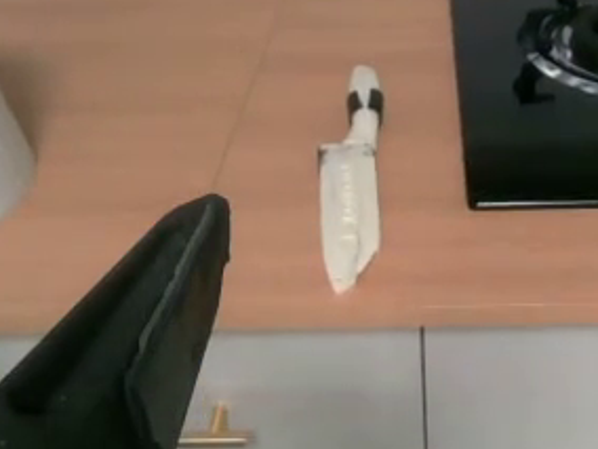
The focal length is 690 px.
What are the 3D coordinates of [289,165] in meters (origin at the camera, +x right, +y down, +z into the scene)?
(-0.005, -0.042, 0.501)

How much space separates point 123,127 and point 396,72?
219 millimetres

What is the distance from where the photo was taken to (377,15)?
2.097ft

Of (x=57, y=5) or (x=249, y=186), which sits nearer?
(x=249, y=186)

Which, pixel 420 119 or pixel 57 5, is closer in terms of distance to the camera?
pixel 420 119

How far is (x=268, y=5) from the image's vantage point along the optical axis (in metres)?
0.683

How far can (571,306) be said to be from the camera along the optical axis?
1.303ft

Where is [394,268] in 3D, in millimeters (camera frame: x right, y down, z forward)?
(61, 28, 432)

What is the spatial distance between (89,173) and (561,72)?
1.220 feet

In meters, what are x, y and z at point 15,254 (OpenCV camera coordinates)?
(-0.184, 0.020, 0.501)

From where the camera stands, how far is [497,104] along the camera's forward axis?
1.689ft

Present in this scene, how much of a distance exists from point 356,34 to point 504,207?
0.250m

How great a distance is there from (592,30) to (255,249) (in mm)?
356

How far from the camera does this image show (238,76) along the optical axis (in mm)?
591

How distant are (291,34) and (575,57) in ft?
0.835

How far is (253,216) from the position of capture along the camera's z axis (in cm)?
47.6

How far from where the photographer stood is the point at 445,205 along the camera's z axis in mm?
454

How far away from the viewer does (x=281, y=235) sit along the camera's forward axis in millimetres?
461

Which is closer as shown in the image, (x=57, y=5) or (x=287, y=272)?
(x=287, y=272)

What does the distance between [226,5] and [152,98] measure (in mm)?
159

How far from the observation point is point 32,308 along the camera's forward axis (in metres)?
0.472
